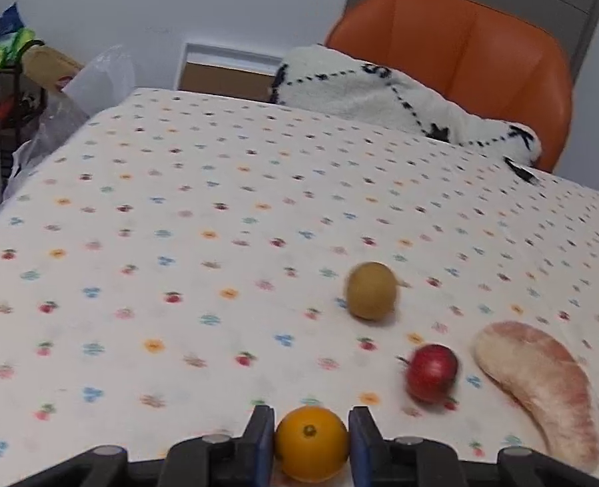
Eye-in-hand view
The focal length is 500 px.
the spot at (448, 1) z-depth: 86.9 centimeters
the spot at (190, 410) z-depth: 16.7 centimeters
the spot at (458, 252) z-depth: 30.2 centimeters
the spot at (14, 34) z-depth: 136.0 centimeters
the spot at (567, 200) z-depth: 44.8 centimeters
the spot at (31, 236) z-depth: 22.9 centimeters
